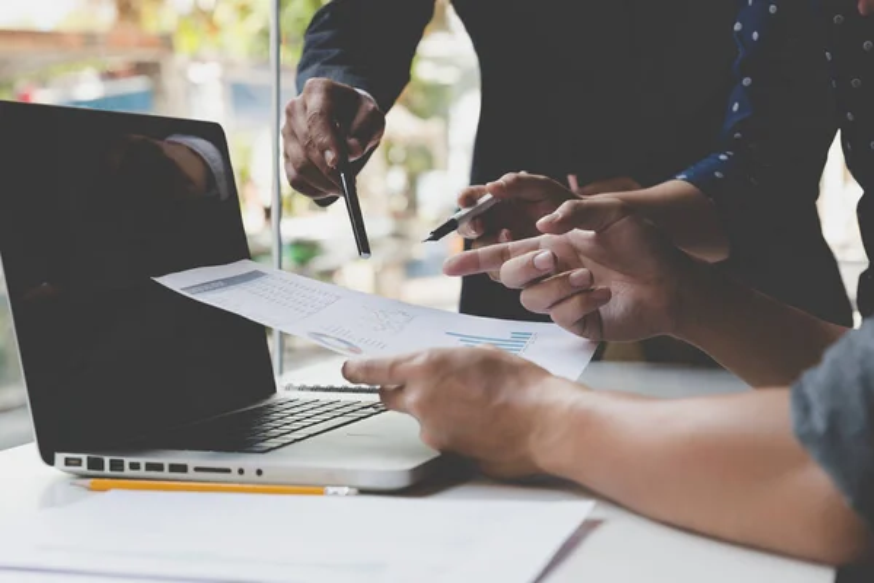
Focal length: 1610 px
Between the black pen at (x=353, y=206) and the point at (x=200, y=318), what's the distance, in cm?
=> 16.6cm
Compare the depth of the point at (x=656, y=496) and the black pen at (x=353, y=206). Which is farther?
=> The black pen at (x=353, y=206)
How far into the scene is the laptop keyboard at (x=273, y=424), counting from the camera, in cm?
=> 118.3cm
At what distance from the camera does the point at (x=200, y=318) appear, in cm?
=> 125.0cm
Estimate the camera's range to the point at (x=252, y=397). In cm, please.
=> 129.9cm
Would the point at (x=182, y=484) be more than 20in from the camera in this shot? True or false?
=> True
